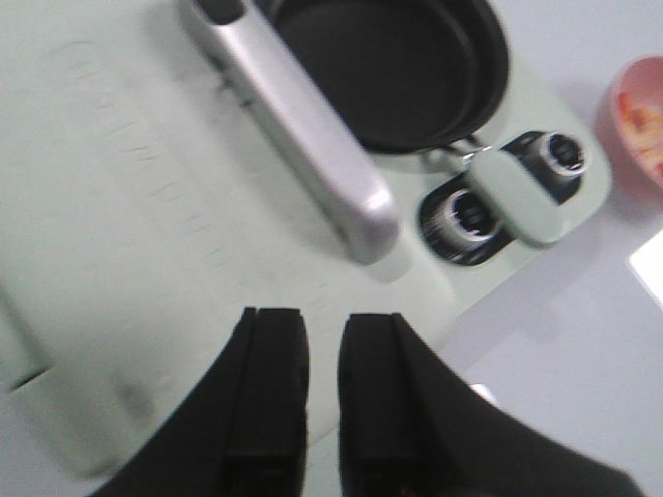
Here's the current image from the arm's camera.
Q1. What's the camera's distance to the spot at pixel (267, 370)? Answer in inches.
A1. The camera is 3.5 inches from the spot at pixel (267, 370).

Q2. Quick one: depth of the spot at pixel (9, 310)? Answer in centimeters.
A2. Estimated at 21.8 centimeters.

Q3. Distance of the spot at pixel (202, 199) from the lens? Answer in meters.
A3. It's 0.224 meters away.

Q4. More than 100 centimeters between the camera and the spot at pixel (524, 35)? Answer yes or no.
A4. no

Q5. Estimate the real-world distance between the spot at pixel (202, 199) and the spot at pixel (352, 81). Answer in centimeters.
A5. approx 14.9 centimeters

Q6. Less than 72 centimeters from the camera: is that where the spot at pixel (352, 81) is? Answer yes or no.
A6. yes

